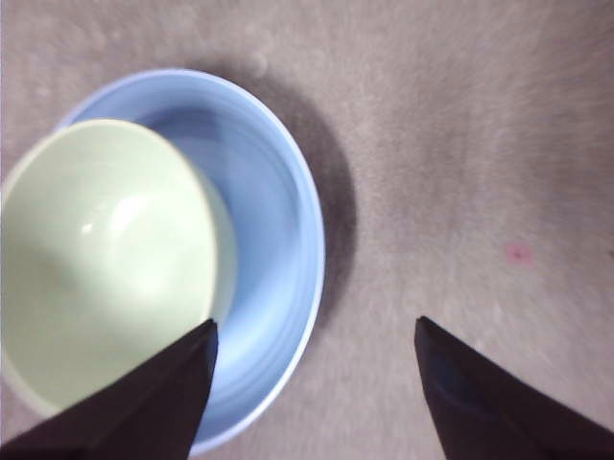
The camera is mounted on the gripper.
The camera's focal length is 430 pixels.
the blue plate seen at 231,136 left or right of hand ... left
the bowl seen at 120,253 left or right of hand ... left
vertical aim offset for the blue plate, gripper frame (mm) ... up 32
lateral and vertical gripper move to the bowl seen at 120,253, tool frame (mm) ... left 120, down 39
